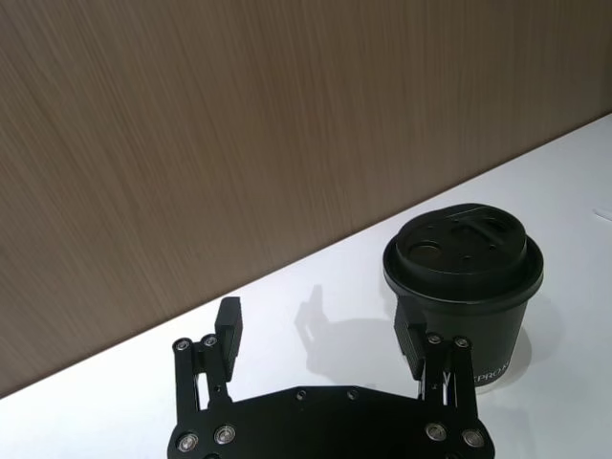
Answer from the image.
| pixel (x=286, y=162) depth | 15.0 inches |
| estimated depth of pixel (x=563, y=326) | 10.9 inches |
| Euclidean pixel (x=107, y=31)–the cup at (x=463, y=286) | 11.8 inches |
